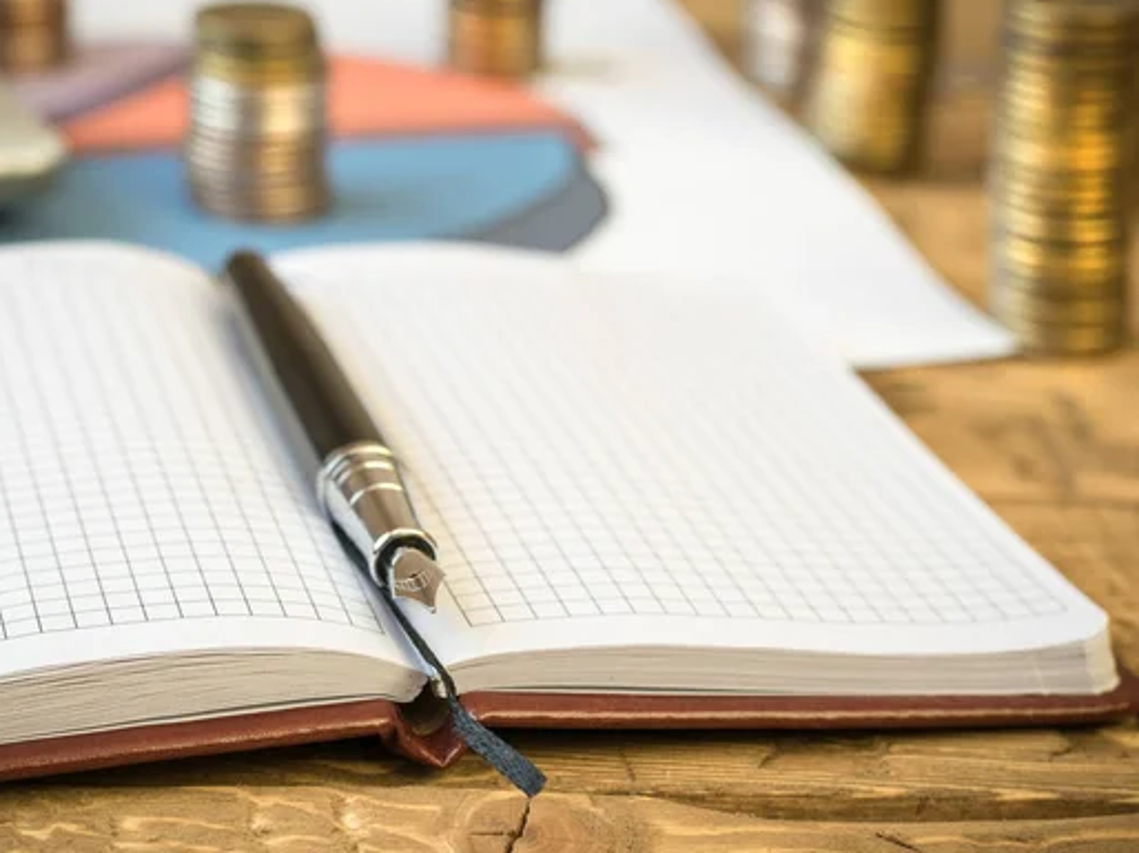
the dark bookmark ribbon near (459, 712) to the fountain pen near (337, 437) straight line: 5.6 cm.
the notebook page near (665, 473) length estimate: 13.4 cm.
